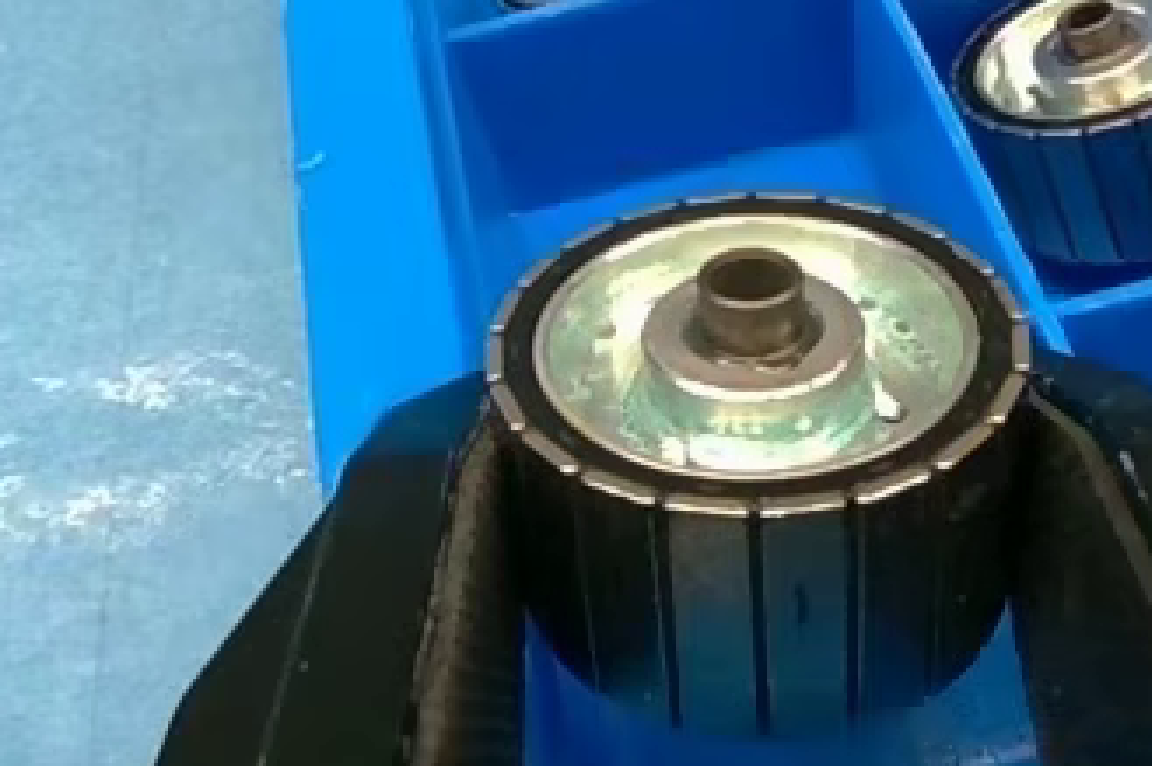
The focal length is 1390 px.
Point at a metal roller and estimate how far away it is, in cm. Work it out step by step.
Pixel: (751, 393)
Endpoints: (516, 465), (1013, 465)
Size in the image = 1013 - 516 = 497 px
Actual size ~ 3.3 cm
Distance from the camera = focal length * actual size / size in the image = 1390 * 3.3 / 497 = 9.2 cm
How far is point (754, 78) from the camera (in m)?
0.174
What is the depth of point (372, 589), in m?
0.075
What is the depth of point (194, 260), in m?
0.199
